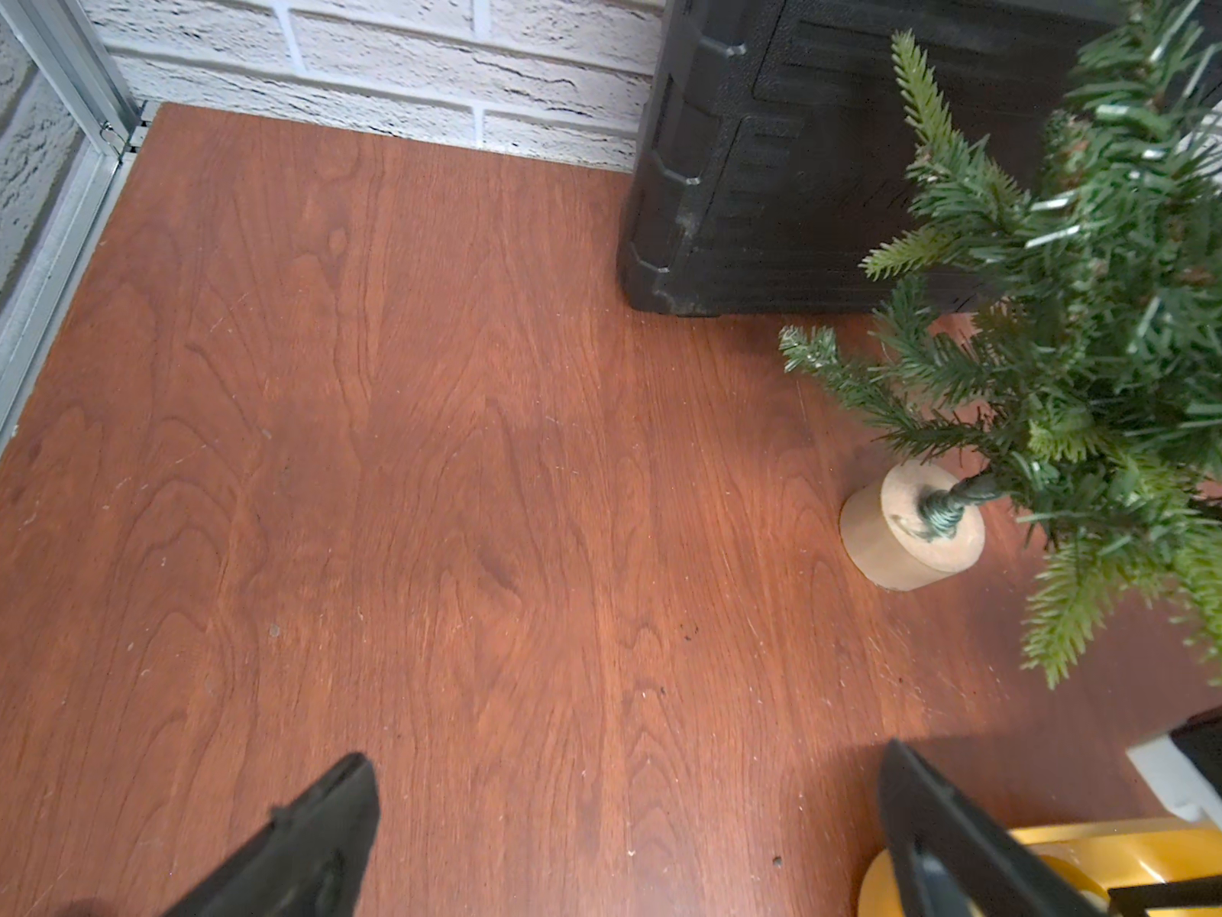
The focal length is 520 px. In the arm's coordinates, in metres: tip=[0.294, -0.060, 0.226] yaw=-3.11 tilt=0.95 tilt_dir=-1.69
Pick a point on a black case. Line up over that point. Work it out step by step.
Black case: at (772, 189)
Where the gripper would land: (553, 757)
Gap right in the image: about 0.104 m
Gap up in the image: about 0.288 m
Image right, in the arm's axes = (cos(yaw), sin(yaw)) = (cos(-3.11), sin(-3.11)) = (-1.000, -0.032)
Image up, in the arm's axes = (-sin(yaw), cos(yaw)) = (0.032, -1.000)
Move = gap right * image right + gap up * image up = 0.104 * (-1.000, -0.032) + 0.288 * (0.032, -1.000) = (-0.095, -0.291) m
New position = tip + move = (0.294, -0.060) + (-0.095, -0.291) = (0.199, -0.351) m
Length of the move = sqrt((-0.095)^2 + (-0.291)^2) = 0.306 m
Lined up before the move (within 0.02 m)? 0.306 >= 0.02, so no
